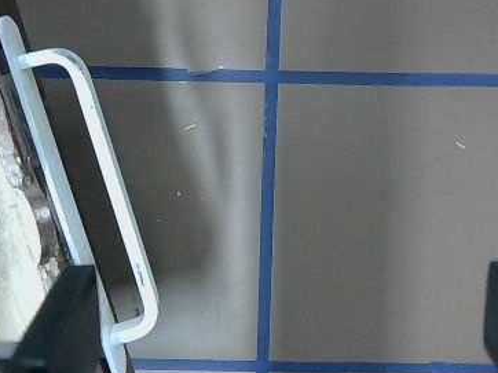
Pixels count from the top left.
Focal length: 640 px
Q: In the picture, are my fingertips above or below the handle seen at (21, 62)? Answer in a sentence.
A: In the picture, the fingertips are below the handle seen at (21, 62).
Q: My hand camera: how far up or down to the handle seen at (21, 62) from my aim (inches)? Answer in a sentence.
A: In the gripper frame, the handle seen at (21, 62)'s up/down displacement from the approach line is 1.3 inches up.
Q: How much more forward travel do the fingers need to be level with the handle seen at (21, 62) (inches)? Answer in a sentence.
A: The fingertips would come level with the handle seen at (21, 62) after a forward move of 6.6 inches.
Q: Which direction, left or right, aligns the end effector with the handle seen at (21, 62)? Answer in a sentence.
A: Relative to the gripper, the handle seen at (21, 62) is on the left.
